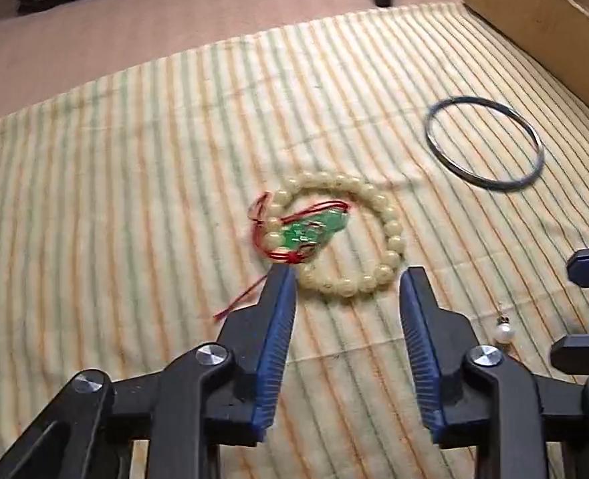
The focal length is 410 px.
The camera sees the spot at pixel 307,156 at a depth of 0.20 m.
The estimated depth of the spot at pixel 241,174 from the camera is 0.19 m.
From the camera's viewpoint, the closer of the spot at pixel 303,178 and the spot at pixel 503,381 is the spot at pixel 503,381.
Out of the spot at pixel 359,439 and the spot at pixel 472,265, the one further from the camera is the spot at pixel 472,265.
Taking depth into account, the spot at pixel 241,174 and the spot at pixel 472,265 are 0.11 m apart.
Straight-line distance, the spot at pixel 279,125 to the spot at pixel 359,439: 0.15 m.
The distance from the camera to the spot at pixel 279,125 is 0.21 m.
